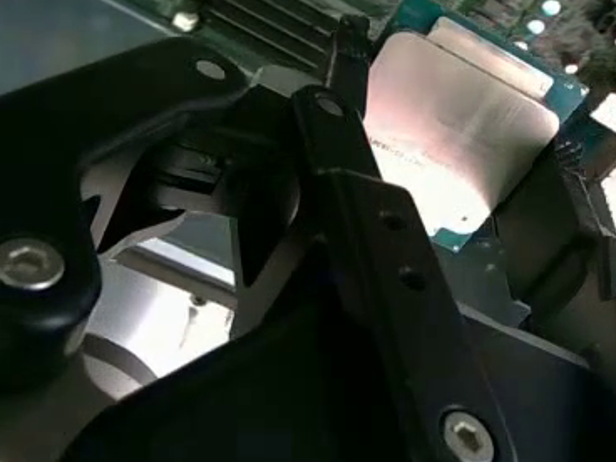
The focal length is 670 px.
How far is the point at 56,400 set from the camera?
0.07 m

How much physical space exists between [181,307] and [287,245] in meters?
0.37

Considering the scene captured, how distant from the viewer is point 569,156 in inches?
5.41

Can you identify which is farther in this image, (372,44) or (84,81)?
(372,44)

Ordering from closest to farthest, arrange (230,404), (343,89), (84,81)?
(230,404) < (84,81) < (343,89)

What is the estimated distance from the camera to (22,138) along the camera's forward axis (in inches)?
3.20

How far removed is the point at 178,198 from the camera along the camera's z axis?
10.5 cm

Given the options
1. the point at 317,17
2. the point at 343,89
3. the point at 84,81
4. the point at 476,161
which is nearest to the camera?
the point at 84,81

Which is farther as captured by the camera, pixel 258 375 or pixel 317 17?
pixel 317 17

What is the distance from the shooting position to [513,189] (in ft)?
0.48

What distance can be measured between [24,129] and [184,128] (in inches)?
0.93

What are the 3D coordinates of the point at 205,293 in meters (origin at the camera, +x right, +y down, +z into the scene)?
(-0.037, 0.022, 0.255)

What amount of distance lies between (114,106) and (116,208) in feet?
0.06

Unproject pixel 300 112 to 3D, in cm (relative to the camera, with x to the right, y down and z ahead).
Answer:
(-0.1, -1.9, 10.4)

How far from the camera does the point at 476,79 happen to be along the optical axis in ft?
0.43

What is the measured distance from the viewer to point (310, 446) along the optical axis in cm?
6.7

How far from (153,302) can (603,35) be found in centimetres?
31.6

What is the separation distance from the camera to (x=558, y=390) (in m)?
0.08

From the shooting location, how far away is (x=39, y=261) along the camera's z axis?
0.226ft

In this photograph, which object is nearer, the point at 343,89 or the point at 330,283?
the point at 330,283

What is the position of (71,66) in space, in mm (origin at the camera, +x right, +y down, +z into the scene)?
(-105, -74, 306)

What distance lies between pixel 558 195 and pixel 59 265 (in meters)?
0.10

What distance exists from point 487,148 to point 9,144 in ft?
0.31
